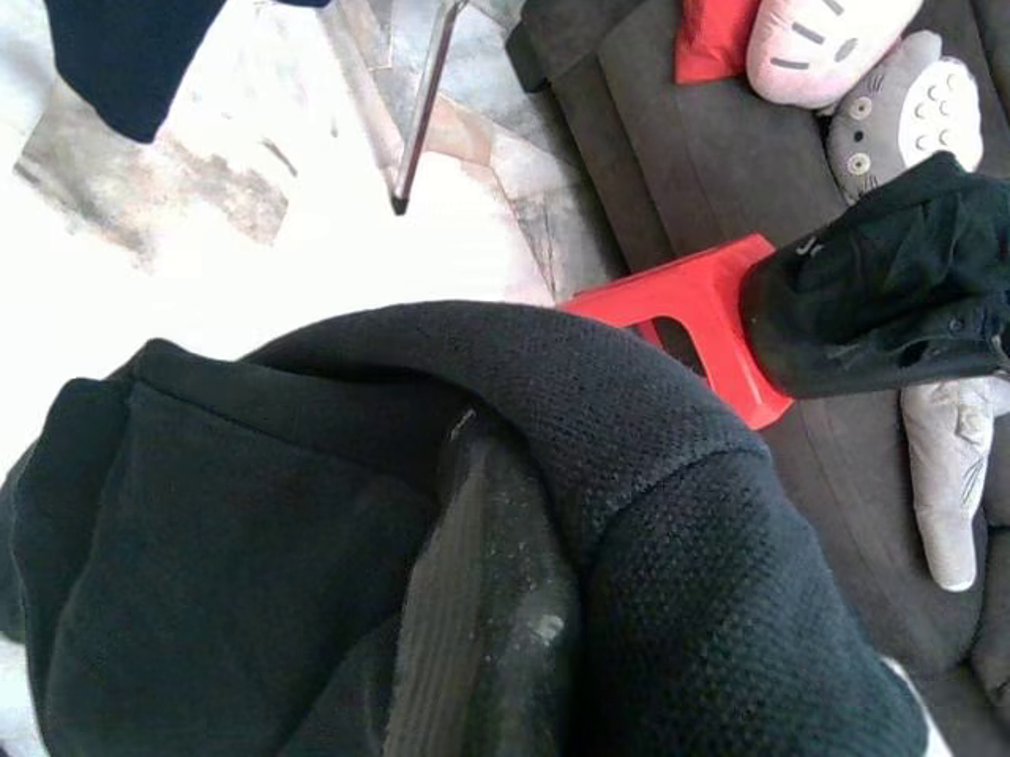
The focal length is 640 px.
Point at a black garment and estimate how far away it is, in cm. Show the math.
Position in the image: (886, 300)
Edge pixels: (869, 194), (893, 386)
Apparent span = √((893 − 869)² + (386 − 194)²) = 193 px
Physical span ≈ 23.3 cm
Distance = focal length × physical span ÷ apparent span = 640 × 23.3 ÷ 193 = 77.3 cm
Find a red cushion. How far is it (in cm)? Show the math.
Position in the image: (714, 32)
Edge pixels: (676, 41), (747, 41)
Apparent span = 747 − 676 = 71 px
Physical span ≈ 11.0 cm
Distance = focal length × physical span ÷ apparent span = 640 × 11.0 ÷ 71 = 99.2 cm
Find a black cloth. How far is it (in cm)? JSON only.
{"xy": [218, 521], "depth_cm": 12.8}
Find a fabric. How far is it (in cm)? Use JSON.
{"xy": [811, 48], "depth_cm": 94.1}
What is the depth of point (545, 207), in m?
1.301
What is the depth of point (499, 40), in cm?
131.7
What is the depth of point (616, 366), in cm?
7.5
